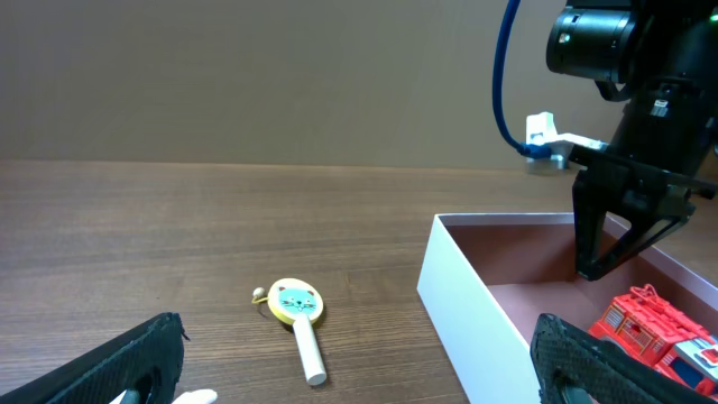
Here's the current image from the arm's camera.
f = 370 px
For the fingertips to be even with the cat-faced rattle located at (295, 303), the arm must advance 17.1 centimeters.
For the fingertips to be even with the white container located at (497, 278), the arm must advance 23.8 centimeters.
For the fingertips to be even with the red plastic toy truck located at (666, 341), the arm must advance 12.0 centimeters.
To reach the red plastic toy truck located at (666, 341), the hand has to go right.
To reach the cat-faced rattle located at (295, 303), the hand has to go left.
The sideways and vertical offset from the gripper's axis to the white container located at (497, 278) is 14.4 centimeters to the right and 16.8 centimeters down.
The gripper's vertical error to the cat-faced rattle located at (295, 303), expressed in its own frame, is 14.3 centimeters down.
